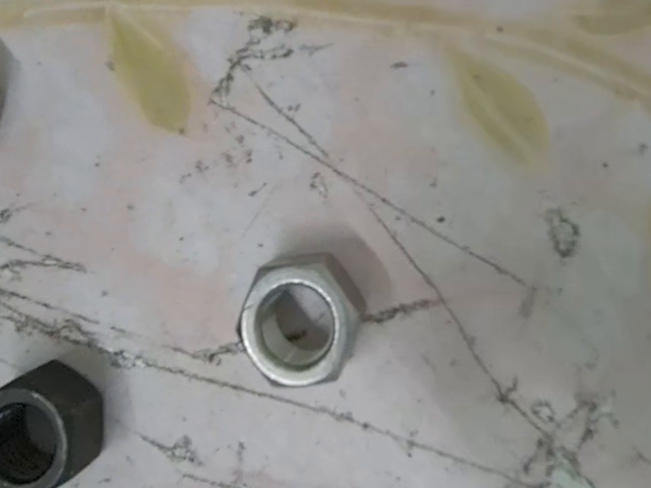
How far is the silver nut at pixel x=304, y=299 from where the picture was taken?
It's about 14.9 centimeters away.
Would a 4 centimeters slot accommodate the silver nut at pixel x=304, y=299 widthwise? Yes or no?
Yes
